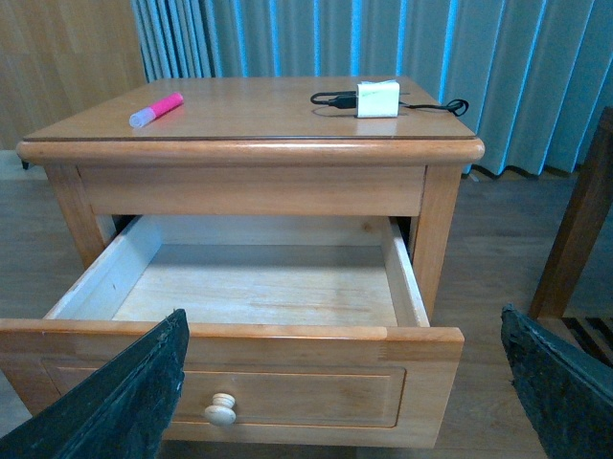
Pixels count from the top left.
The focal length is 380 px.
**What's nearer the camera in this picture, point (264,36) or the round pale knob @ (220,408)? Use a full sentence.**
Of the two, point (264,36) and the round pale knob @ (220,408), the one nearest the camera is the round pale knob @ (220,408).

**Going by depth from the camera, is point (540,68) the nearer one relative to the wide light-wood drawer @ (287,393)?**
no

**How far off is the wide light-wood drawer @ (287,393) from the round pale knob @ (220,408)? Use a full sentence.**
Measured point to point, the round pale knob @ (220,408) and the wide light-wood drawer @ (287,393) are 5cm apart.

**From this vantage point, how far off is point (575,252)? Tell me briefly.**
From the viewpoint of this photo, point (575,252) is 67cm away.

